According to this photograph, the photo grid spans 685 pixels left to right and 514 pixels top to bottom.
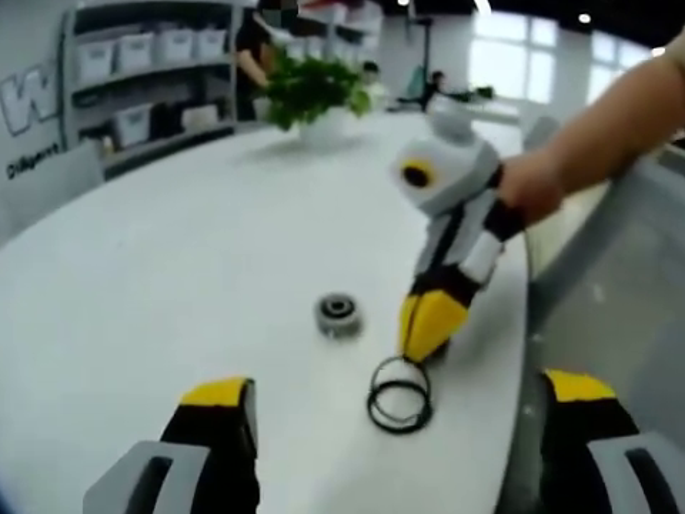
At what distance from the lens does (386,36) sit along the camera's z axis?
4.096 meters

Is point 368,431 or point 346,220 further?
point 346,220

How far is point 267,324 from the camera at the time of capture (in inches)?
10.92

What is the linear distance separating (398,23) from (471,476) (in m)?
5.556

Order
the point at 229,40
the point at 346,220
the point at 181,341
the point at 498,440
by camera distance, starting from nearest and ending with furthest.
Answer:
the point at 498,440 → the point at 181,341 → the point at 346,220 → the point at 229,40

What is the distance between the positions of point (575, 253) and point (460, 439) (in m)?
0.226

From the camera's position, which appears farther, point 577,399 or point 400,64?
point 400,64

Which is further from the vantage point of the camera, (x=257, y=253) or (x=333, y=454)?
(x=257, y=253)

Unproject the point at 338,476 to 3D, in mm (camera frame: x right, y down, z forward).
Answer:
(-8, 140, 158)

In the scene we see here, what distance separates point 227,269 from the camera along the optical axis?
358mm

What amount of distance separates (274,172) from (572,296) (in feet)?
2.102

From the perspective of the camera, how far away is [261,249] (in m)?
0.392

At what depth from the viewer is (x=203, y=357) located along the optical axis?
0.243 meters

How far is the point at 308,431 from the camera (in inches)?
7.35

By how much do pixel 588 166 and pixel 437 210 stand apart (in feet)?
0.509

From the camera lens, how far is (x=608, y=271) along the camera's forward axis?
201 mm

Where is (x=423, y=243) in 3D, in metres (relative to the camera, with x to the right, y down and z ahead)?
(0.105, -0.017, 0.385)

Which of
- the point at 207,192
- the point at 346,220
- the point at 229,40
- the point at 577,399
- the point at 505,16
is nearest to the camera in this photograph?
the point at 577,399

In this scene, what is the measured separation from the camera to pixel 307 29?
2.737m

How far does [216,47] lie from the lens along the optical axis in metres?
1.786

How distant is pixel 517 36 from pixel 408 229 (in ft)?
16.729

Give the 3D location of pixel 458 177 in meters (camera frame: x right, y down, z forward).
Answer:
(0.084, -0.058, 0.203)

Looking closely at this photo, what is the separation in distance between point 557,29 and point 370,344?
5.456 meters
